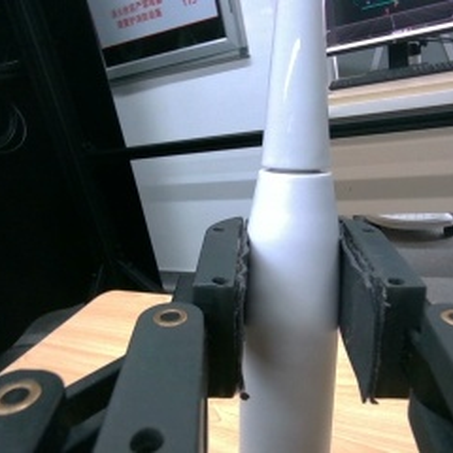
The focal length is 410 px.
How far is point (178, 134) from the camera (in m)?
1.551
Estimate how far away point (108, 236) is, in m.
1.507
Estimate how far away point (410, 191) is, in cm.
131.6
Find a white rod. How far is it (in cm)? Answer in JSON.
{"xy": [291, 304], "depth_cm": 9.4}
